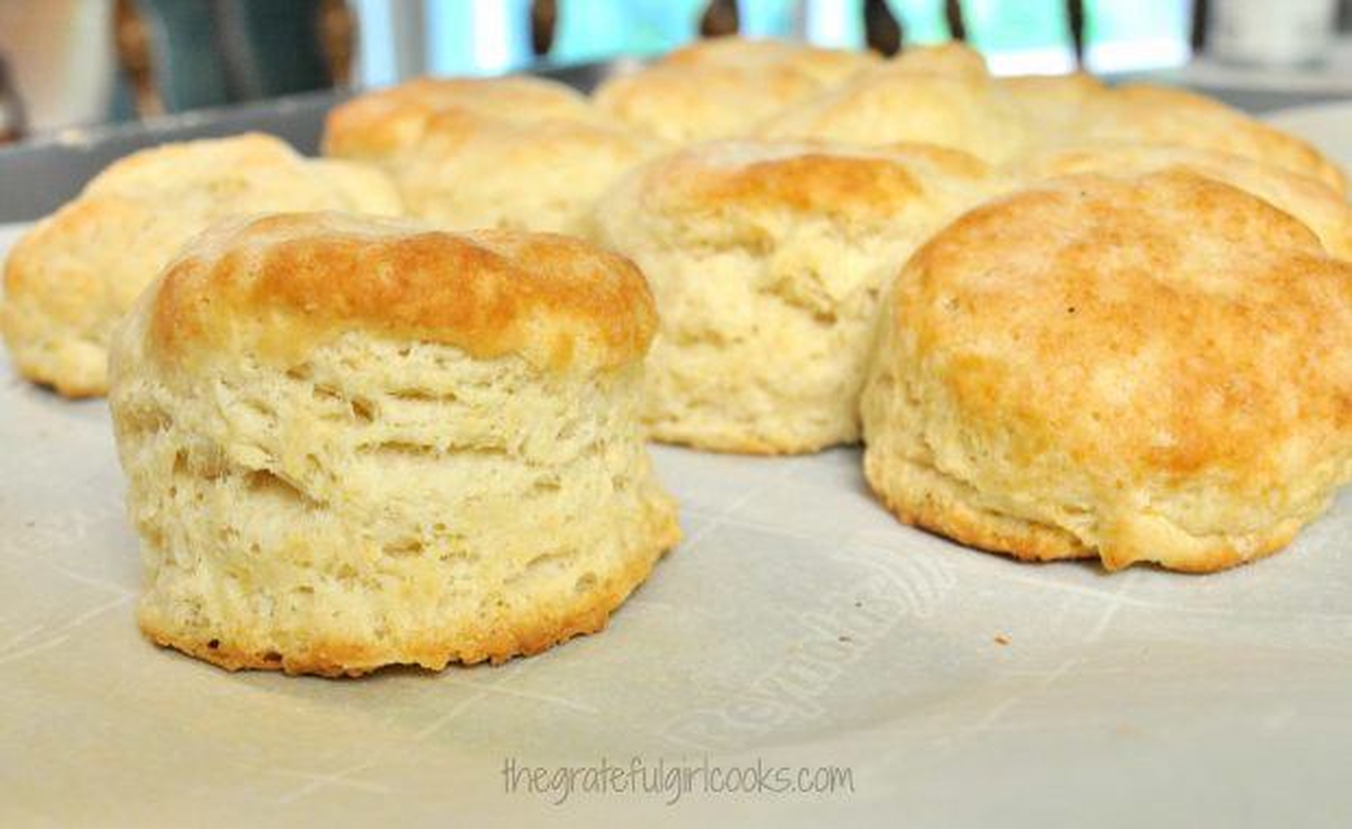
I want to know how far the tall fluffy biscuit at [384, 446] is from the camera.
28cm
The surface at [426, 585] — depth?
28cm
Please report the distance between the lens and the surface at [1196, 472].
30cm
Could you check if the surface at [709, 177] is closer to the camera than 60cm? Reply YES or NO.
YES
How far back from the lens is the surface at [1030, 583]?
30cm
